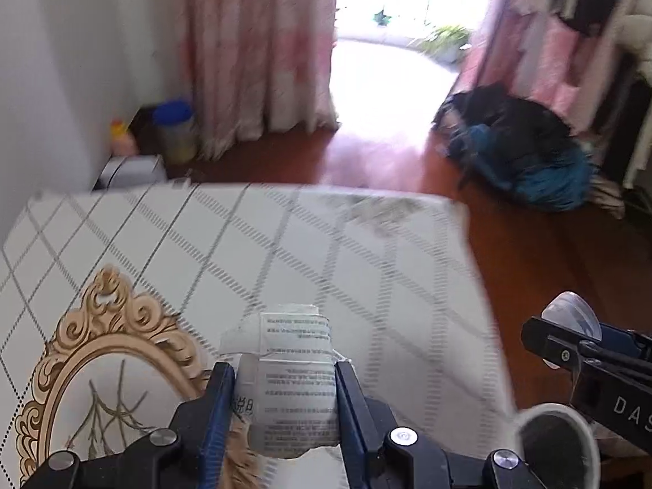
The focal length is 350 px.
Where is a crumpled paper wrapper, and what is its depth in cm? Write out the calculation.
Position in the image: (290, 382)
Opposite edges: (236, 395), (334, 368)
Apparent span = sqrt((334 - 236)**2 + (395 - 368)**2) = 102 px
Actual span ~ 3.2 cm
Distance = focal length * actual span / apparent span = 350 * 3.2 / 102 = 11.0 cm
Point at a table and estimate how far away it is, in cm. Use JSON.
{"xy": [391, 282], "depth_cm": 32.6}
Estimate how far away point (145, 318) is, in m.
0.30
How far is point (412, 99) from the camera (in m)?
1.48
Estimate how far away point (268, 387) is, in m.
0.10
